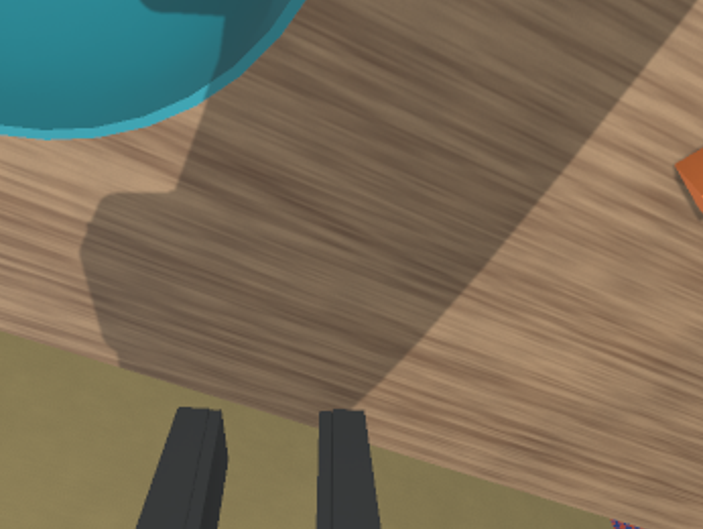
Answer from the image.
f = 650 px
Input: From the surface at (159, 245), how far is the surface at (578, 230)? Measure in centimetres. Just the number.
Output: 17.9
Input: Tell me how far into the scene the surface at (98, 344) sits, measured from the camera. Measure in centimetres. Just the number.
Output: 31.2
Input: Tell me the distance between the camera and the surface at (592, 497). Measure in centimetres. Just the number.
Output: 39.8
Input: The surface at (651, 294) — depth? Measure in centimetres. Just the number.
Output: 30.5
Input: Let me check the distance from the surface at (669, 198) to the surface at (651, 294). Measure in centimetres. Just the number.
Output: 5.1
